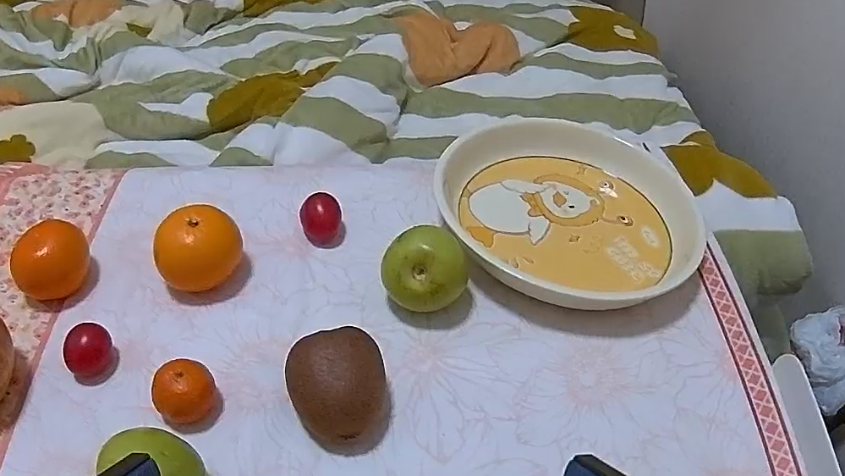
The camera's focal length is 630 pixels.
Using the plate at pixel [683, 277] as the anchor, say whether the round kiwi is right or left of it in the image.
left
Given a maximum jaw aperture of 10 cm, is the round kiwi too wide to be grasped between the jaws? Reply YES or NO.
NO
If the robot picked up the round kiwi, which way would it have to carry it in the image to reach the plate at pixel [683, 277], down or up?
up
